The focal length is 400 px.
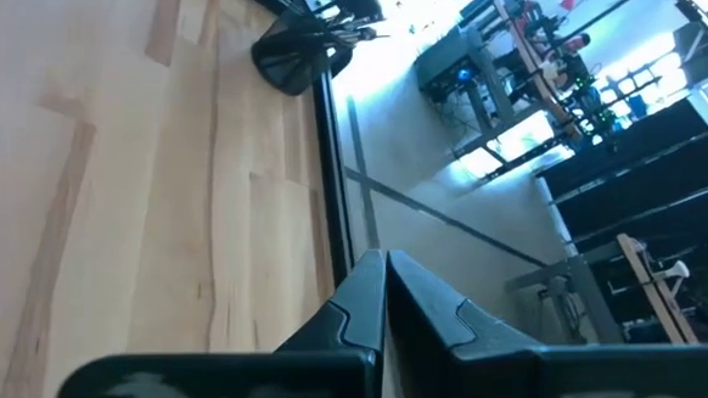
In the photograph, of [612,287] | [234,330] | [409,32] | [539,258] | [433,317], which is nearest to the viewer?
[433,317]

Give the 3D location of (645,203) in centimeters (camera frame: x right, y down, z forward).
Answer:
(303.0, 5.1, 407.7)

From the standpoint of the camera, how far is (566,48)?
3454mm

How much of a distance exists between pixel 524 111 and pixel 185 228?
3121mm

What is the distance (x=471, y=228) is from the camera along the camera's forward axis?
9.234 feet

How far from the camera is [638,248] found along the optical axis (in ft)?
7.526

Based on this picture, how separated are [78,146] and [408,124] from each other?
269.4 centimetres

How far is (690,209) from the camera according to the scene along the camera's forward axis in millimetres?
3804

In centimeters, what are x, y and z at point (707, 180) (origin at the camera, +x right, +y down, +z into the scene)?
(341.1, -17.5, 378.2)

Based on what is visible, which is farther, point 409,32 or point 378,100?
point 409,32

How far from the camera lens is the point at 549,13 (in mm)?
3366

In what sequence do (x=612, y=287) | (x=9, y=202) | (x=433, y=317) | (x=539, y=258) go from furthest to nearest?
(x=539, y=258), (x=612, y=287), (x=9, y=202), (x=433, y=317)

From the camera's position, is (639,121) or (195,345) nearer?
(195,345)

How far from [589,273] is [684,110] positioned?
2.878 m

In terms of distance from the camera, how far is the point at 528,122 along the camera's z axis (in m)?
3.196

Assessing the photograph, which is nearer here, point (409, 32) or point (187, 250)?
point (187, 250)

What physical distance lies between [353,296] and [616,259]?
280.1cm

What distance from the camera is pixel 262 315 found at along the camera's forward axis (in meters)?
0.321

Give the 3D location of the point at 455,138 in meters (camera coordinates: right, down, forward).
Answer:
(0.879, -0.526, 3.437)

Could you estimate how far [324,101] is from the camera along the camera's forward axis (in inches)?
20.13

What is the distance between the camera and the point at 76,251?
24.5cm

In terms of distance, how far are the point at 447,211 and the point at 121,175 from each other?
248.6 centimetres

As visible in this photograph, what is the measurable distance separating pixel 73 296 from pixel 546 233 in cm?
450.0
